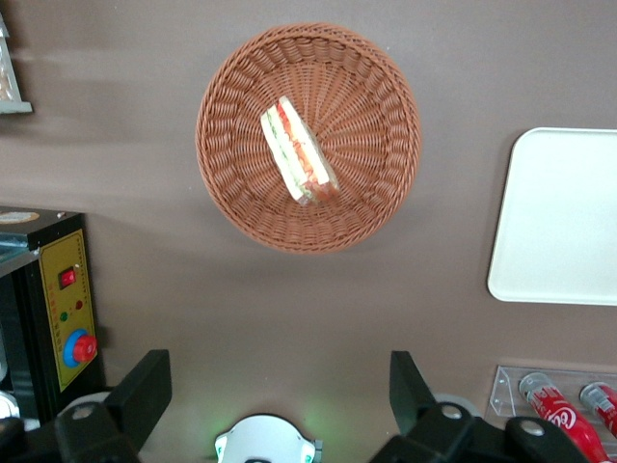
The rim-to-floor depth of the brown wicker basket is 44 mm.
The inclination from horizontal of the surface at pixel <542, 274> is 1 deg.
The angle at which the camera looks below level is 73 deg.
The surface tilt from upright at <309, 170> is 52 deg.
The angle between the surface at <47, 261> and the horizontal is 88 deg.
